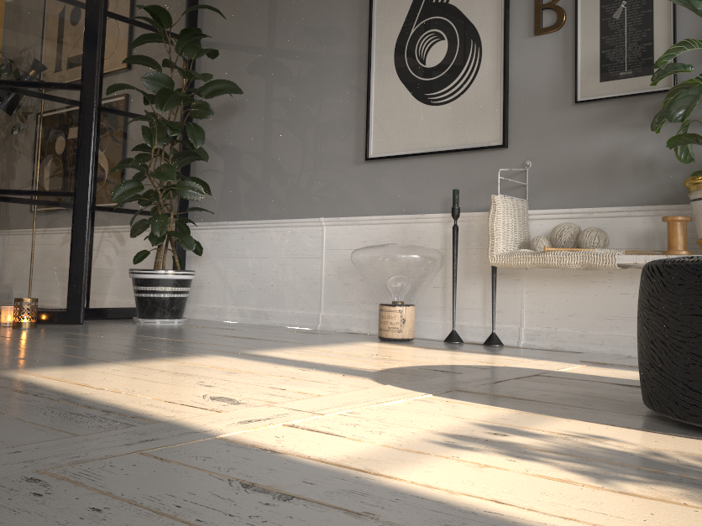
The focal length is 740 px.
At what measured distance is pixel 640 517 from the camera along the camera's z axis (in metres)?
0.92

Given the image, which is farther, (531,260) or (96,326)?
(96,326)

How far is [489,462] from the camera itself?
1.18 meters

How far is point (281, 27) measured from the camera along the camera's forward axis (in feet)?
14.1

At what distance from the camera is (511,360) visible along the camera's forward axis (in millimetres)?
2679

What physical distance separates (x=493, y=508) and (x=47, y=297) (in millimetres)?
3278

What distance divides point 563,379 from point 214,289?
110 inches

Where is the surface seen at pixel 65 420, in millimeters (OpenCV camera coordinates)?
(-536, 295, 1434)

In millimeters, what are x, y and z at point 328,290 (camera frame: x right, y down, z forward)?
(-118, 146, 3996)

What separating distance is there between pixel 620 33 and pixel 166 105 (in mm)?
2217

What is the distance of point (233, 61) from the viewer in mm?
4560

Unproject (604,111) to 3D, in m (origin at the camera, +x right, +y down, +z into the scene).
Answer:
(1.06, -0.64, 3.06)

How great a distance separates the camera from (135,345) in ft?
9.54

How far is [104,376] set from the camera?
203 cm

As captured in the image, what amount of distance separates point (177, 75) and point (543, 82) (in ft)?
8.16

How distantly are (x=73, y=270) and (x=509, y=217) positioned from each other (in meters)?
2.16

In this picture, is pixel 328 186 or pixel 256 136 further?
pixel 256 136

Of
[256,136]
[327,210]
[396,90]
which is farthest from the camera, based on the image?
[256,136]

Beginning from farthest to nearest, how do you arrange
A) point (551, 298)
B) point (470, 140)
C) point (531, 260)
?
point (470, 140) → point (551, 298) → point (531, 260)

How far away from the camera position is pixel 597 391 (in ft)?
6.45

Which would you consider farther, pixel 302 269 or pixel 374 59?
pixel 302 269

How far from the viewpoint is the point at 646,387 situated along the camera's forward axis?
62.4 inches

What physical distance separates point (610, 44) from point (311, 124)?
1.71 meters
